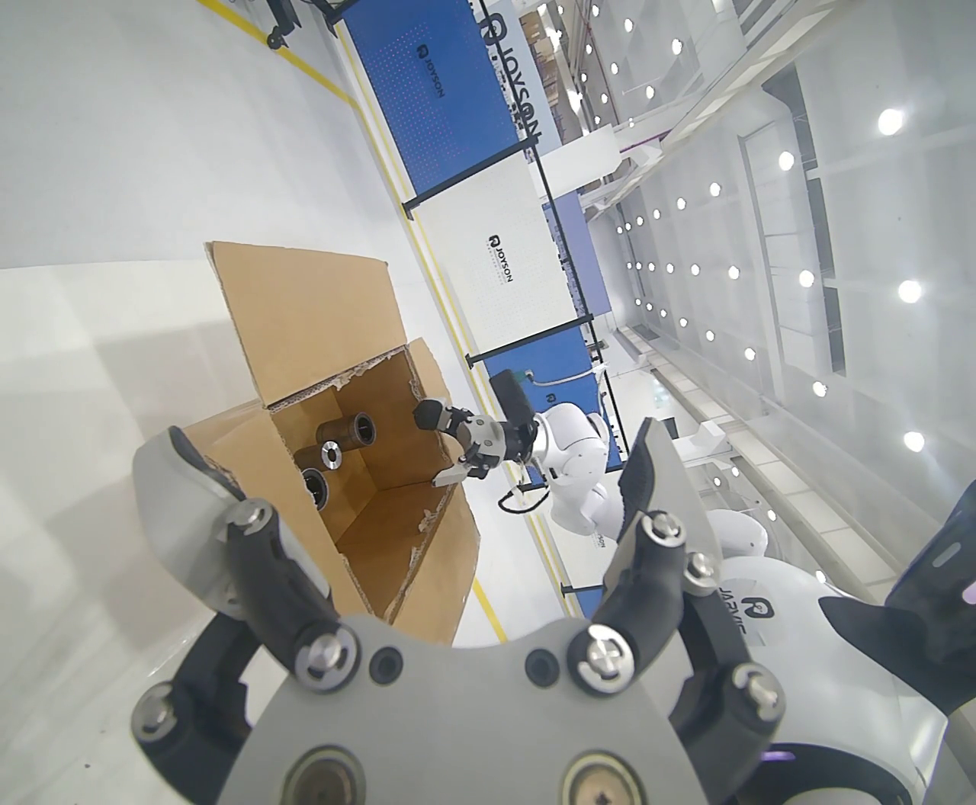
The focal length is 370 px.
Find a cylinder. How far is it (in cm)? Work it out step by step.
Pixel: (354, 431)
Edge pixels: (318, 442), (374, 426)
Size in pixels = sqrt((374 - 318)**2 + (442 - 426)**2) = 58 px
Physical size ~ 8.3 cm
Depth = focal length * physical size / size in pixels = 370 * 8.3 / 58 = 52.9 cm
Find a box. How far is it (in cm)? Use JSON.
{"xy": [316, 319], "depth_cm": 33.2}
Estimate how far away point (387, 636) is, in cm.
6.2
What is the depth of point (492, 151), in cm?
258.6
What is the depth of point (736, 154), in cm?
501.5
